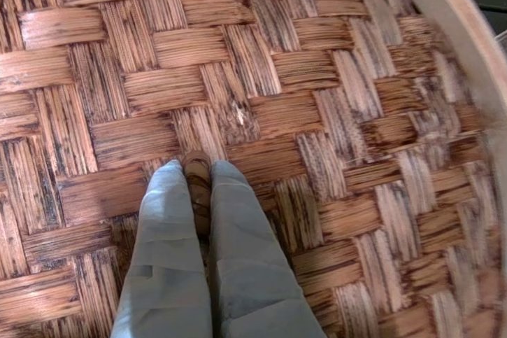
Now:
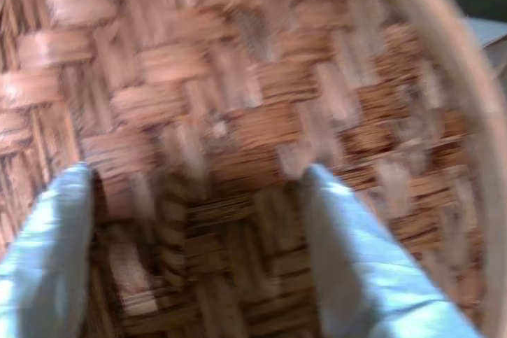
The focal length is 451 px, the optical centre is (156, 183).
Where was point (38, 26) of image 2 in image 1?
[44, 5]
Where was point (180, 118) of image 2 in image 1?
[197, 104]
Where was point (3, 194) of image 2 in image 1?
[5, 183]
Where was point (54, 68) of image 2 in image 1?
[62, 49]
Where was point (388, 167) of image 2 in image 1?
[409, 161]
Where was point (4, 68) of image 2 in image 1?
[7, 48]
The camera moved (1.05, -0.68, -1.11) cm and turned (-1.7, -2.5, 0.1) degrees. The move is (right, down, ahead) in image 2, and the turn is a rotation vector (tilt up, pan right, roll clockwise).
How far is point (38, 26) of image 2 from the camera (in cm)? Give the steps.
In image 1: (44, 5)
Lens distortion: small
With the camera's turn undone = (44, 5) rotated by (1.7, 2.5, -0.1) degrees = (63, -9)
Shift in y = -9 - 26 = -35 px
Pixels from centre = -9 - 183 = -192 px
Depth = (focal length * move down - pixels from centre * move ahead) / shift = (451 * (-0.68) - (-192) * (-1.11)) / (-35) = (-306.68 - 213.12) / (-35) = -519.8 / (-35) = 14.9 cm
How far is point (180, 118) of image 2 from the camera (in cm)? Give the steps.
In image 1: (197, 104)
Lens distortion: small
With the camera's turn undone = (197, 104) rotated by (1.7, 2.5, -0.1) degrees = (217, 90)
Shift in x = 217 - 180 = 37 px
Pixels from centre = 217 - 156 = 61 px
Depth = (focal length * move right - pixels from centre * move ahead) / shift = (451 * 1.05 - 61 * (-1.11)) / 37 = (473.55 - (-67.71)) / 37 = 541.26 / 37 = 14.6 cm
